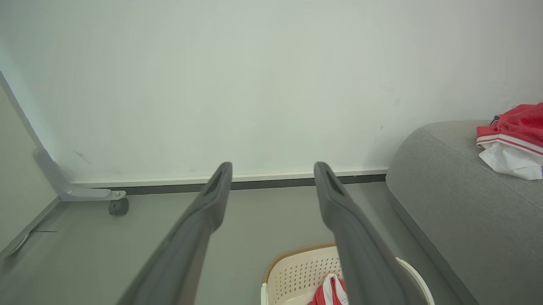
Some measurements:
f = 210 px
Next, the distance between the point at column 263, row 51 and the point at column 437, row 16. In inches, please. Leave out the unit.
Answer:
19.6
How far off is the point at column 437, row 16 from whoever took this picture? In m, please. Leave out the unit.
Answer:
0.542
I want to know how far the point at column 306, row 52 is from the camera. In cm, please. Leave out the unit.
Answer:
56.4
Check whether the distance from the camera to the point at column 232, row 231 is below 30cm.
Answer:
No.
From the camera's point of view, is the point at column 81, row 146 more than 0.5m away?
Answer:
Yes.
